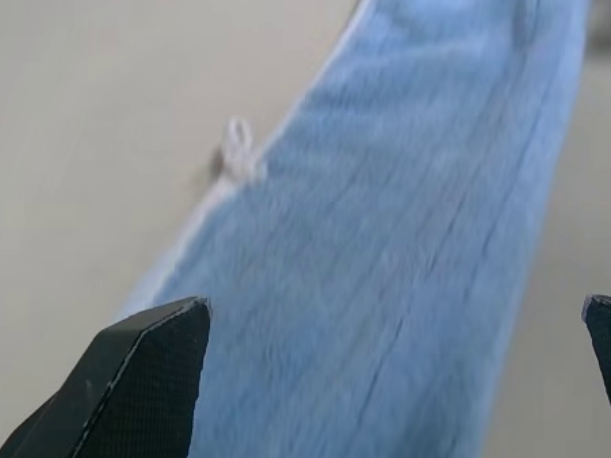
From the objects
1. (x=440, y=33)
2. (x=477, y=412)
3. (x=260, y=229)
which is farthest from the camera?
(x=440, y=33)

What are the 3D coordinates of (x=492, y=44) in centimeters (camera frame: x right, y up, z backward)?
(8.6, 8.5, -24.4)

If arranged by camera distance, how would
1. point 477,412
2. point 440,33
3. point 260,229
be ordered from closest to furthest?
point 477,412, point 260,229, point 440,33

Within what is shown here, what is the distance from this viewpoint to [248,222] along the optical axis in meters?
0.195

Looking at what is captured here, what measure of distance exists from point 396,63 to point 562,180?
0.094 metres

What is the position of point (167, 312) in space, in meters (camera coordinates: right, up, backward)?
(-0.023, -0.014, -0.090)

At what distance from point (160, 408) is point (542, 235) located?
0.466ft

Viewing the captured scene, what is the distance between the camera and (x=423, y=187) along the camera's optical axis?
192 mm

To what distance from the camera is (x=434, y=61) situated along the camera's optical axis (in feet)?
0.788

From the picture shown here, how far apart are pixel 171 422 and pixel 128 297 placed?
119 mm

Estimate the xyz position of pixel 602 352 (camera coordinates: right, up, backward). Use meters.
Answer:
(0.054, -0.023, -0.092)

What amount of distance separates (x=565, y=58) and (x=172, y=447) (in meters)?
0.230

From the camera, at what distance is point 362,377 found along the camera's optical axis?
0.150 metres

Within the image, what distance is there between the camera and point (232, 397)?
151 millimetres

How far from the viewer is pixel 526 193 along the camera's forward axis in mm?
186

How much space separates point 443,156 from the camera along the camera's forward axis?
0.660 feet

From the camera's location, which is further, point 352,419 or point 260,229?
point 260,229

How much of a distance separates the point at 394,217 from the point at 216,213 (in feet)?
0.224

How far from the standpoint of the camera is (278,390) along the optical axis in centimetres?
15.1

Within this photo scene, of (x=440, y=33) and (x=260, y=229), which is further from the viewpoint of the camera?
(x=440, y=33)

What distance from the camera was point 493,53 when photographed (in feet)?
0.785
